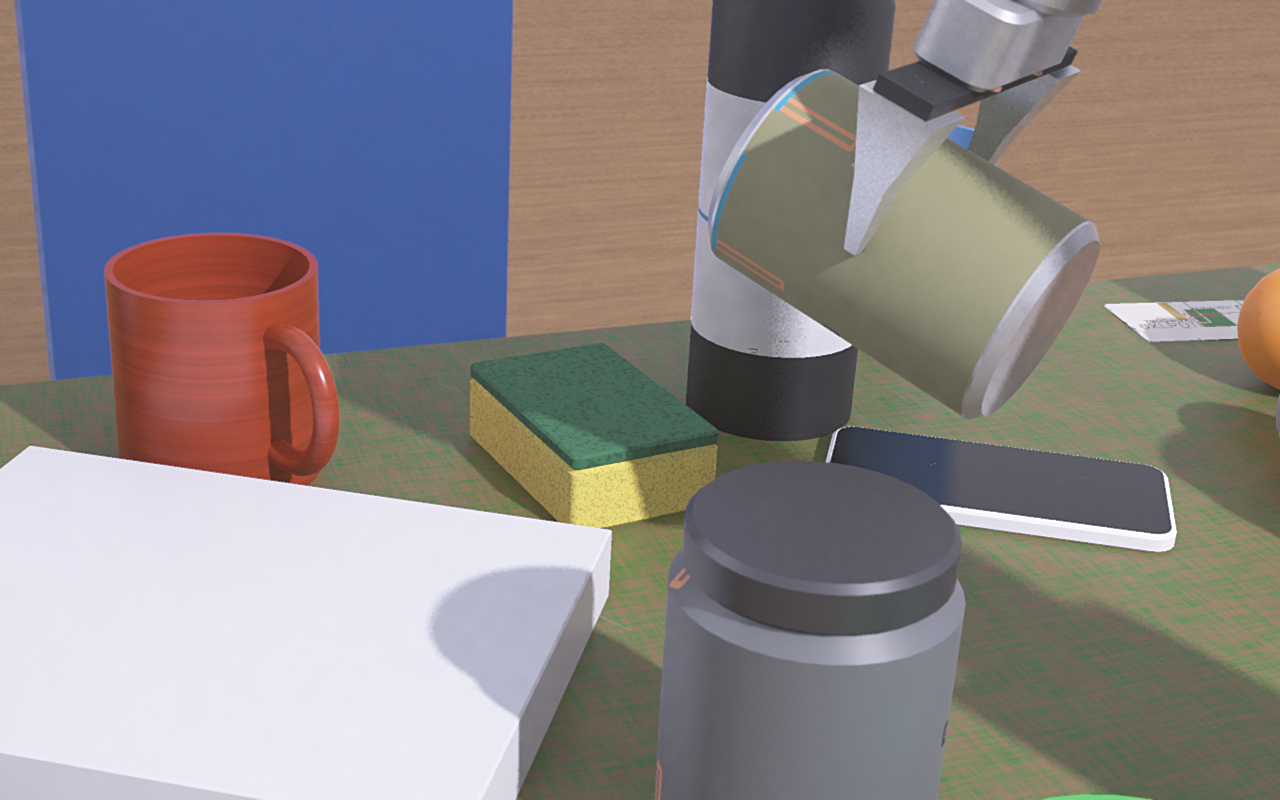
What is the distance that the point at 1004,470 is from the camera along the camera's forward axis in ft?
2.390

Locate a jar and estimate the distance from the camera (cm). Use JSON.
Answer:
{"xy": [809, 638], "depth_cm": 43.1}

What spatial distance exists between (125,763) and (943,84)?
0.303 metres

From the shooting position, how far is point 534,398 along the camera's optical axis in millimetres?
707

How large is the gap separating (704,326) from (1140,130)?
3.269 metres

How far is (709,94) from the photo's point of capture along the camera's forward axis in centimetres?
73.0

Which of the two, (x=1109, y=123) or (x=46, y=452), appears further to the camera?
(x=1109, y=123)

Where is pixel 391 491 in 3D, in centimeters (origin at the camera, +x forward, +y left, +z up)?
(70.1, 10.0, -3.7)

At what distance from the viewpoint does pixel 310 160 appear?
2.007 metres

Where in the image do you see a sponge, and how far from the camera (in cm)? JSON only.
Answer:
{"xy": [591, 435], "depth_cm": 67.7}

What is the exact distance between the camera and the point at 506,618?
1.843ft

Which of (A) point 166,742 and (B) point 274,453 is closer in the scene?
(A) point 166,742

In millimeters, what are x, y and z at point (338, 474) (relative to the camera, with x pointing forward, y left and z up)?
(712, 124, -31)

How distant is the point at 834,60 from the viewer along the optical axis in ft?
2.283

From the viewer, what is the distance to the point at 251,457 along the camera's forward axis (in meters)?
0.674

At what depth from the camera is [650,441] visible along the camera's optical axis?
67.5 centimetres

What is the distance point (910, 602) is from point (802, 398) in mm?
329

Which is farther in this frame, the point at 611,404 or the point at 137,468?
the point at 611,404

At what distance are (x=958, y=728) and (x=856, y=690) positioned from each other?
0.487 ft
